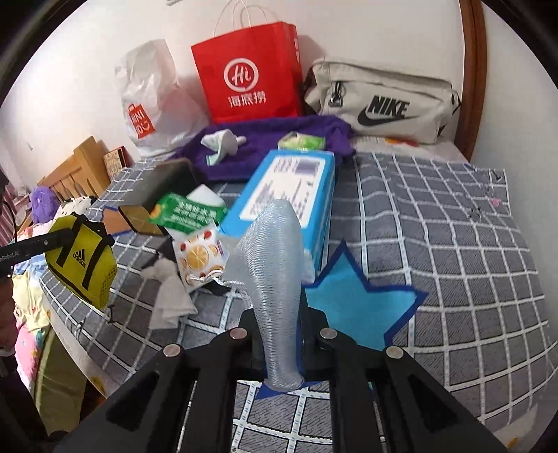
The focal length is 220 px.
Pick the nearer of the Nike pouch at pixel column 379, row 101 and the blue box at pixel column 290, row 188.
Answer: the blue box
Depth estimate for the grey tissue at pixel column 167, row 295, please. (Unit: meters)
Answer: about 0.195 m
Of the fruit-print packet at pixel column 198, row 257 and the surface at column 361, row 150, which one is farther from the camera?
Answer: the surface at column 361, row 150
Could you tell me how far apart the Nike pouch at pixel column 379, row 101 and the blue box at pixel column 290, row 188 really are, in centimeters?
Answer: about 33.2 cm
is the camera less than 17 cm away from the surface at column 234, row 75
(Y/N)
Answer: N
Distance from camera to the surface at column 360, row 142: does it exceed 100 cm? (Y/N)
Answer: N
